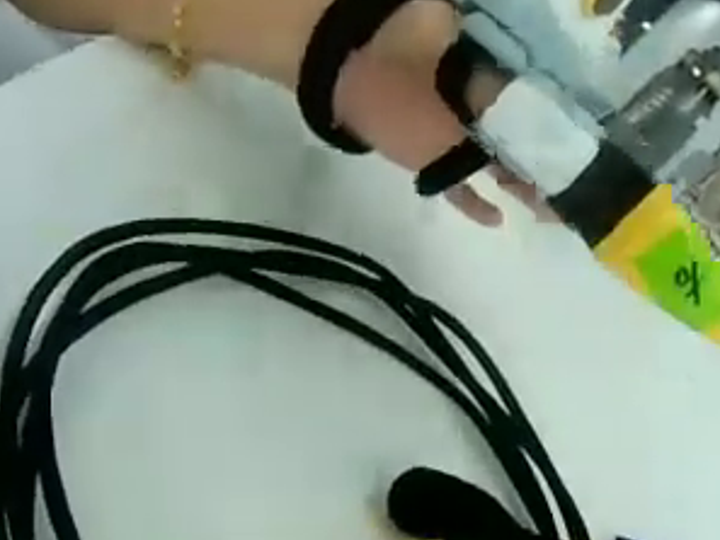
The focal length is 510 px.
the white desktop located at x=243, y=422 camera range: 13.3 cm
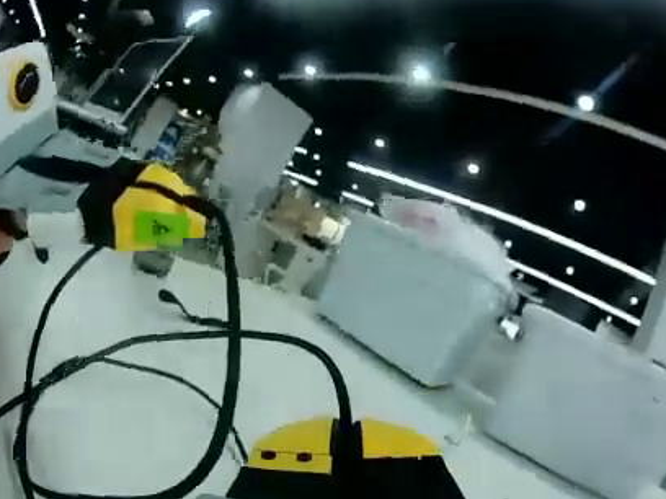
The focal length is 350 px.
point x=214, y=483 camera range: 18.4 cm
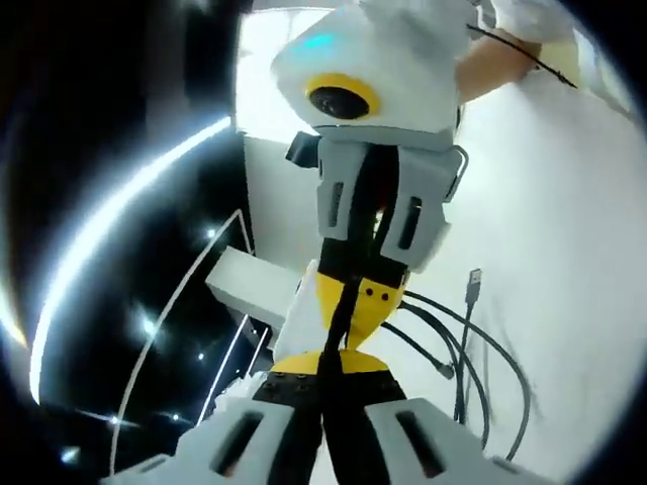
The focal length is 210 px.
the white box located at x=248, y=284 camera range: 296.7 cm
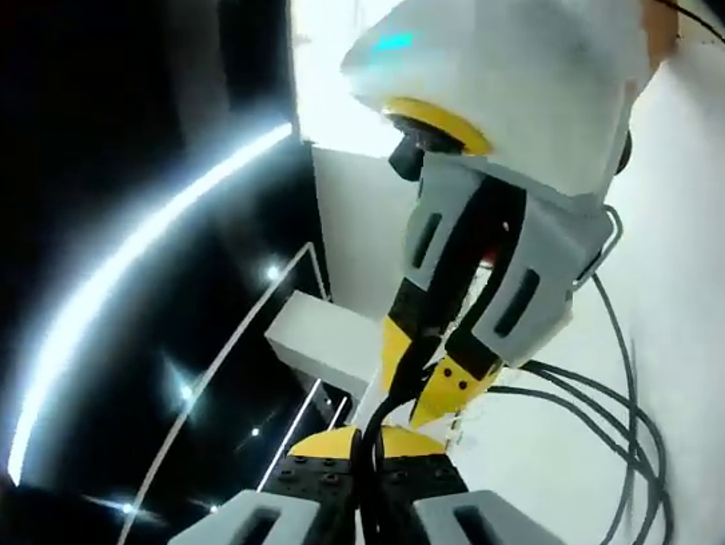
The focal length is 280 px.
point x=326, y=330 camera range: 321.1 cm
